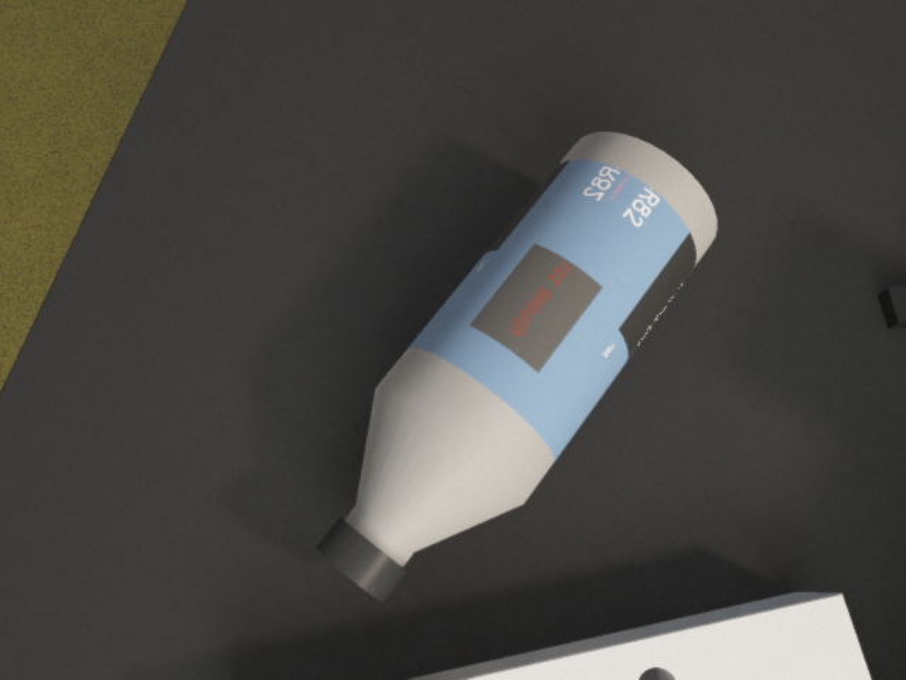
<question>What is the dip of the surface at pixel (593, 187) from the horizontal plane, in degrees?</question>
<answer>21</answer>
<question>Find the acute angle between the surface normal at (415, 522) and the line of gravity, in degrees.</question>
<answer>40</answer>
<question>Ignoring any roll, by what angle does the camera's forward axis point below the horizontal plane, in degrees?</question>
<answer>72</answer>
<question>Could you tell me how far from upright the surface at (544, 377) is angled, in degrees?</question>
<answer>65</answer>
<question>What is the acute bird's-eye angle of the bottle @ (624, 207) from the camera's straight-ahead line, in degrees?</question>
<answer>35</answer>
